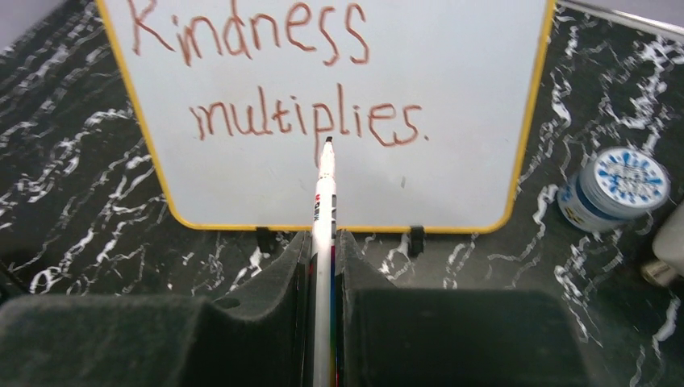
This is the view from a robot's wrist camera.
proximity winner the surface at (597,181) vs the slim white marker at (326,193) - The slim white marker at (326,193).
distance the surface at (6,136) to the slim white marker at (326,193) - 57.8 cm.
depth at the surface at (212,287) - 37.9 cm.
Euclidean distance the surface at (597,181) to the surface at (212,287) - 39.5 cm.
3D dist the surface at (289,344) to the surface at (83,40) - 68.2 cm.
